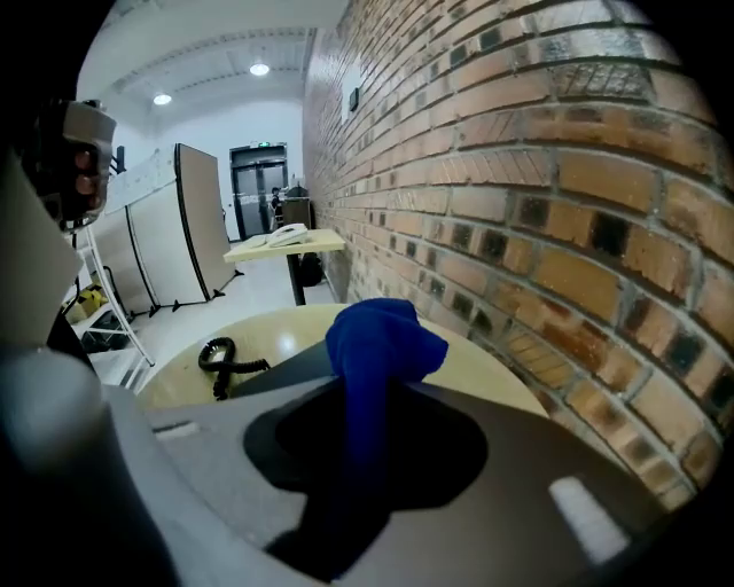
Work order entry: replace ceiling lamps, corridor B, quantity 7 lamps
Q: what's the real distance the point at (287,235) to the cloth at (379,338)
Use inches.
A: roughly 34.5 inches
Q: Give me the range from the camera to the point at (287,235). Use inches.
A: roughly 31.7 inches
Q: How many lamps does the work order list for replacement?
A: 7 lamps
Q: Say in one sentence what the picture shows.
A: A gripper holds something blue and soft-looking, like a cloth, above a round pale yellow table beside a brick wall.
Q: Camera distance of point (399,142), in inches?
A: roughly 14.6 inches
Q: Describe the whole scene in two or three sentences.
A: The view is through a wide-angle lens in an indoor room with a brick wall on the right and pale partition panels on the left. A blue cloth-like item is in the foreground over a round yellowish table, where a coiled black cord also lies. Further back are another pale yellow table, a dark door with a green sign above it, and round ceiling lights.
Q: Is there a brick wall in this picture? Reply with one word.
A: Yes
